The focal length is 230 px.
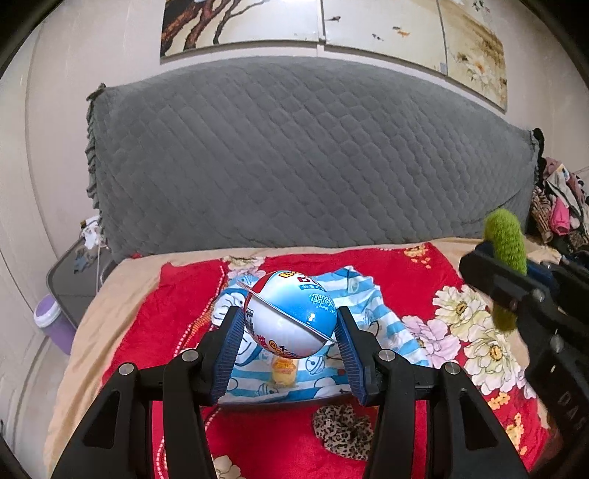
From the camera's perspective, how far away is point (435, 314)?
0.407 metres

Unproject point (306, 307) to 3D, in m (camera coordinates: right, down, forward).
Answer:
(0.007, 0.025, 0.102)

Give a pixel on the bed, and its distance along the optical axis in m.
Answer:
(122, 280), 0.521 m

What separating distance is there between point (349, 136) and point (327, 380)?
0.610 m

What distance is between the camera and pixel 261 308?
0.106 meters

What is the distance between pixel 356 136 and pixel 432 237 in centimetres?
46.7

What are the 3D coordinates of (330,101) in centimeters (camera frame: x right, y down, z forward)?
(11.0, -42.7, 53.7)

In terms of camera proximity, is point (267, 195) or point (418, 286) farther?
point (267, 195)

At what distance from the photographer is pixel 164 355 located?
340mm

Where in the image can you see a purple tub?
[48, 313]

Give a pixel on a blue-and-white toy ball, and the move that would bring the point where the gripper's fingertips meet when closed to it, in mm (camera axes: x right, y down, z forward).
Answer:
(291, 317), offset (0, -6, -32)

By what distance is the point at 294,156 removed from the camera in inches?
23.38

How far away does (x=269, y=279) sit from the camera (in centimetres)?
11.7

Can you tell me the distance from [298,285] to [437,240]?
2.737 ft

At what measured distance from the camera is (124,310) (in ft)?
1.390

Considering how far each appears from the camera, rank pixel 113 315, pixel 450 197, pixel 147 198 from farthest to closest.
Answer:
1. pixel 450 197
2. pixel 147 198
3. pixel 113 315

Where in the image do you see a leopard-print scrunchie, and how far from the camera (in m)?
(342, 427), 0.233 m

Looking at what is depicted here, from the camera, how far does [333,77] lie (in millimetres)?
512

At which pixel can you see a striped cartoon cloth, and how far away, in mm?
(372, 306), 409 mm

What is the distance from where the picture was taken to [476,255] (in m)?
0.085

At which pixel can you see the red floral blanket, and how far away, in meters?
[405,273], 0.520 meters

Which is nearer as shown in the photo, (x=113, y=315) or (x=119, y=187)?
(x=113, y=315)

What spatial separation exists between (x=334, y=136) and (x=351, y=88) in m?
0.169
